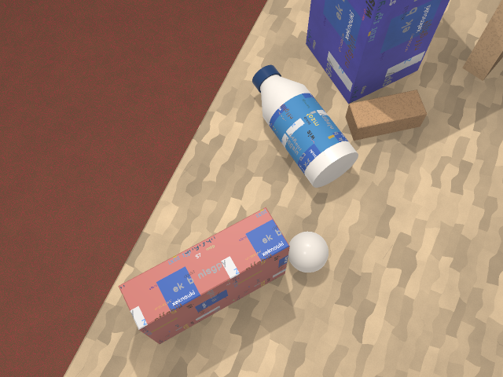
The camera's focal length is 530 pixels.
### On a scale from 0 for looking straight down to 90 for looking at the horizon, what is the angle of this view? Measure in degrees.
23

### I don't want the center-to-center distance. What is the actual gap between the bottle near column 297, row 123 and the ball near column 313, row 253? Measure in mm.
50

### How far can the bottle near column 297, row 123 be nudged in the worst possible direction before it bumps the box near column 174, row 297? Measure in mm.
70

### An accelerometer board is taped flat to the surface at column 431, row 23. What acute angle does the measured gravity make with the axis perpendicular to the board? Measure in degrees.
90

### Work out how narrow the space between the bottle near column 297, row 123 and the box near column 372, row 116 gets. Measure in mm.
20

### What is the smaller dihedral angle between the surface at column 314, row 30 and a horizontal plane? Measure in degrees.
90

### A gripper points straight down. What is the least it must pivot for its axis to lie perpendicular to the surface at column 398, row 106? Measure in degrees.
0

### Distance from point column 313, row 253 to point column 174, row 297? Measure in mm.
143

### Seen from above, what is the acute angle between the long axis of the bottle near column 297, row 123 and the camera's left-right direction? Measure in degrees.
58

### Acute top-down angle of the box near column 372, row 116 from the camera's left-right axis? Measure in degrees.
13

